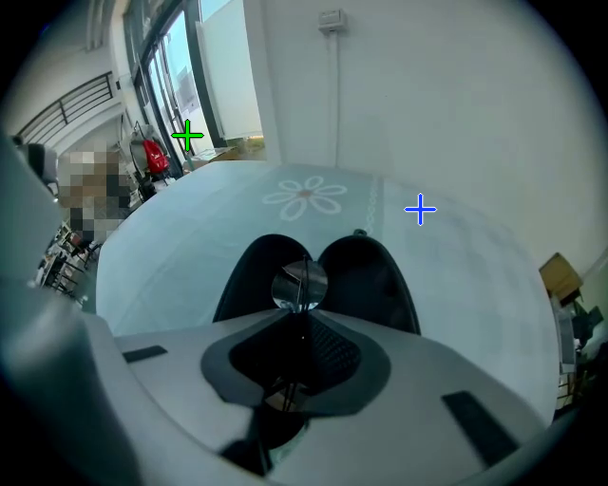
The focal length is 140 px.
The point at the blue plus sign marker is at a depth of 208 mm.
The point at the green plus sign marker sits 1319 mm from the camera.
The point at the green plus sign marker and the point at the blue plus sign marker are 2416 mm apart.
